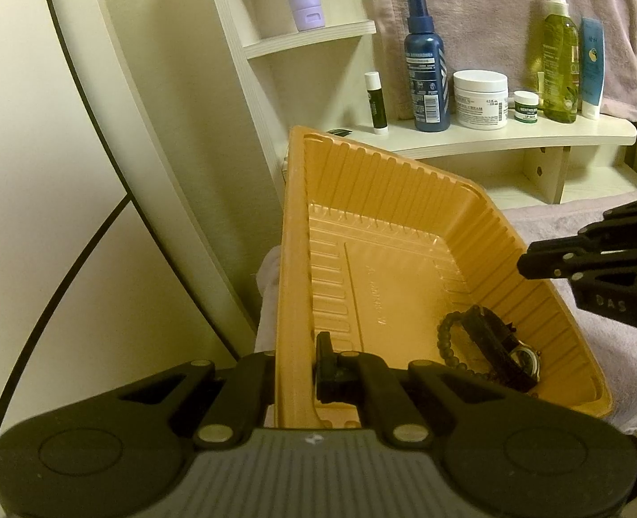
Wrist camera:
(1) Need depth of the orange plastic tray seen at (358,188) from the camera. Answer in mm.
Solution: 302 mm.
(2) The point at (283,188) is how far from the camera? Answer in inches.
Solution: 13 in.
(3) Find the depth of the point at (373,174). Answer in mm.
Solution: 297 mm.
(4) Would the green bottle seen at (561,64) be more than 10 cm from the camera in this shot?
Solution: Yes.
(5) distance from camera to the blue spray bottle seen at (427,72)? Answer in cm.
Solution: 28 cm.
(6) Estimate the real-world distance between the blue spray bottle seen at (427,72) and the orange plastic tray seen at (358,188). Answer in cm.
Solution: 14 cm.
